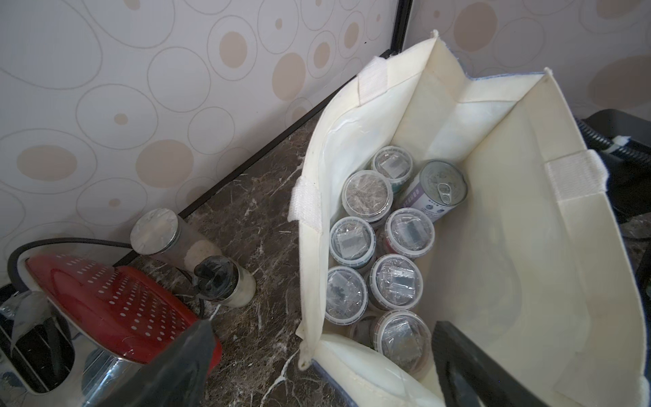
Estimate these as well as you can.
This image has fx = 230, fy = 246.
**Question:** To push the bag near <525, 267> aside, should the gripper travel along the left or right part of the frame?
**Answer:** right

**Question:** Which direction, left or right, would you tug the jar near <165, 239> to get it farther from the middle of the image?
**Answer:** left

